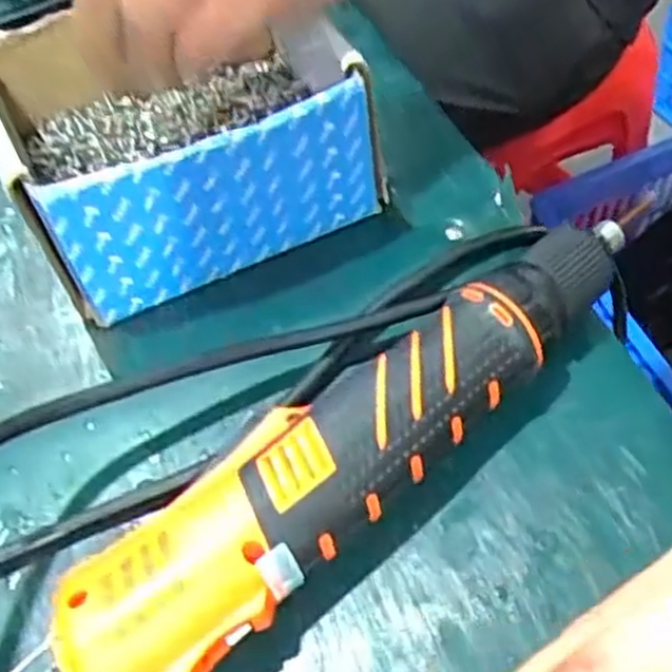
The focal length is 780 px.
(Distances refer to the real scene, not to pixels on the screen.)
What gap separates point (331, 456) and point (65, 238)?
0.129 metres

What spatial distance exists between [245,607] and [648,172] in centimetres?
79.4

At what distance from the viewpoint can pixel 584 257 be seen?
29.0cm

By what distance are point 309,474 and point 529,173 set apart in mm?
703

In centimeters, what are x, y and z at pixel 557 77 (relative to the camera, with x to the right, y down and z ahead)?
(19.2, -22.3, 68.9)

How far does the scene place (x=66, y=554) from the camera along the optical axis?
0.892 ft

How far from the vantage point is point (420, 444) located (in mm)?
248

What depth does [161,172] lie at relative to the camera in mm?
283

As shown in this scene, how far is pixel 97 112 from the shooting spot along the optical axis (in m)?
0.365

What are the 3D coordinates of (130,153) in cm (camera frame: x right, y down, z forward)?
(-8.9, -7.9, 35.8)

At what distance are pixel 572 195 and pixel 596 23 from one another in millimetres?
208

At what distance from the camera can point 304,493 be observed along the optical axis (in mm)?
233

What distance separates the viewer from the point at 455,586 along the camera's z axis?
25.6 centimetres

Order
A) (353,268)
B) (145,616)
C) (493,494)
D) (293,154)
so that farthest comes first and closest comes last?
1. (353,268)
2. (293,154)
3. (493,494)
4. (145,616)

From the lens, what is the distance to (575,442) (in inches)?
11.02

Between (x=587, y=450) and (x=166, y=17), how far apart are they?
21.8 cm

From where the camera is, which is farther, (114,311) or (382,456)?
(114,311)

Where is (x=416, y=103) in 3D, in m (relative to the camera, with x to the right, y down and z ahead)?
(0.040, -0.113, 0.395)

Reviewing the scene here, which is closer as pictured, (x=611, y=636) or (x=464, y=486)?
(x=611, y=636)

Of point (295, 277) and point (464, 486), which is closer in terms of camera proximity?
point (464, 486)

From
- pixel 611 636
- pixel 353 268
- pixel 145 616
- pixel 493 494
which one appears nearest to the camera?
pixel 611 636

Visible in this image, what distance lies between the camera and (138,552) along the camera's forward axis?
0.233 m

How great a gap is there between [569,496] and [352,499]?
0.270 feet
